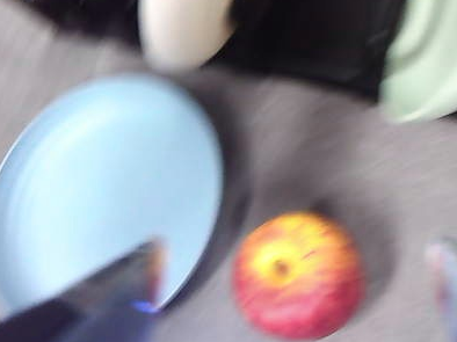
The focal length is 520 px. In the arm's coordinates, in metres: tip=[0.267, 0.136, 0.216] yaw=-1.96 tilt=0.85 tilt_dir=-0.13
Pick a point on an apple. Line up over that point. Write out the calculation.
Apple: pixel (297, 274)
Going straight down, the gripper lands at: (393, 335)
Error right in the image ≈ -0.041 m
Error up in the image ≈ 0.025 m
Image right, in the arm's axes = (cos(yaw), sin(yaw)) = (cos(-1.96), sin(-1.96)) = (-0.379, -0.925)
Image up, in the arm's axes = (-sin(yaw), cos(yaw)) = (0.925, -0.379)
Move = error right × image right + error up × image up = -0.041 × (-0.379, -0.925) + 0.025 × (0.925, -0.379) = (0.039, 0.028) m
New position = tip + move = (0.267, 0.136) + (0.039, 0.028) = (0.306, 0.164) m
Length of the move = √(0.039² + 0.028²) = 0.048 m
Lined up already (within 0.02 m)? 0.048 ≥ 0.02, so no
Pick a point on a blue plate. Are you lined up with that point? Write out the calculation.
Blue plate: pixel (100, 179)
Going straight down, the gripper lands at: (393, 335)
Error right in the image ≈ -0.218 m
Error up in the image ≈ 0.120 m
Image right, in the arm's axes = (cos(yaw), sin(yaw)) = (cos(-1.96), sin(-1.96)) = (-0.379, -0.925)
Image up, in the arm's axes = (-sin(yaw), cos(yaw)) = (0.925, -0.379)
Move = error right × image right + error up × image up = -0.218 × (-0.379, -0.925) + 0.120 × (0.925, -0.379) = (0.194, 0.156) m
New position = tip + move = (0.267, 0.136) + (0.194, 0.156) = (0.461, 0.292) m
Length of the move = √(0.194² + 0.156²) = 0.249 m
Lined up (within 0.02 m)? 0.249 ≥ 0.02, so no
